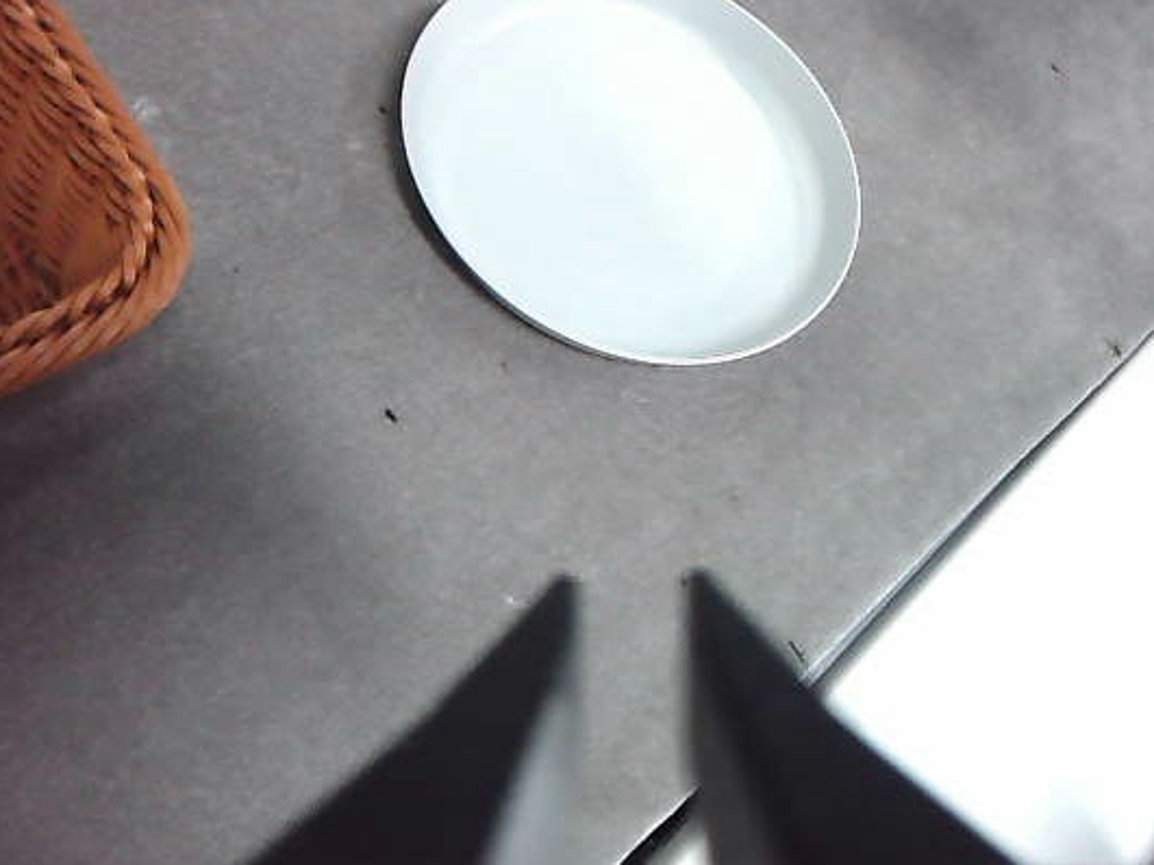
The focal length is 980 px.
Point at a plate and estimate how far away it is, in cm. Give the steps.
Pixel: (629, 157)
Opposite edges: (429, 27), (832, 295)
Span in pixels = √((832 - 429)² + (295 - 27)²) = 484 px
Actual span ≈ 18.7 cm
Depth = focal length × actual span / span in pixels = 980 × 18.7 / 484 = 37.9 cm
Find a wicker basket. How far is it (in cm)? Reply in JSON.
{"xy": [55, 220], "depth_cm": 28.6}
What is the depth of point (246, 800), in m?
0.271
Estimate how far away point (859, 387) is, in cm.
39.5
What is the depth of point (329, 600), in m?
0.297
